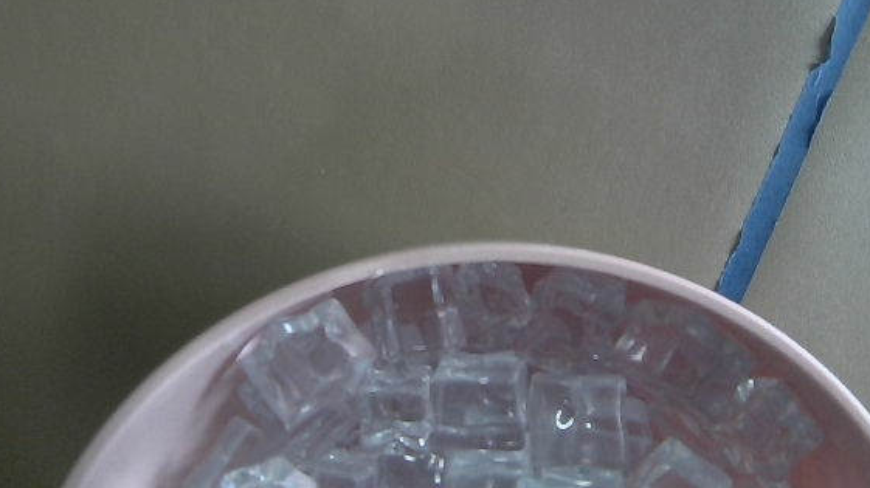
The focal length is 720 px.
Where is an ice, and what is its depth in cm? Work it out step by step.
Pixel: (475, 389)
Edges: (478, 355), (478, 448)
Size in the image = 448 − 355 = 93 px
Actual size ≈ 2.3 cm
Depth = focal length × actual size ÷ size in the image = 720 × 2.3 ÷ 93 = 17.8 cm
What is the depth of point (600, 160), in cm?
24.0
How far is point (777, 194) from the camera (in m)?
0.242
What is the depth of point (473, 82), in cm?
23.8
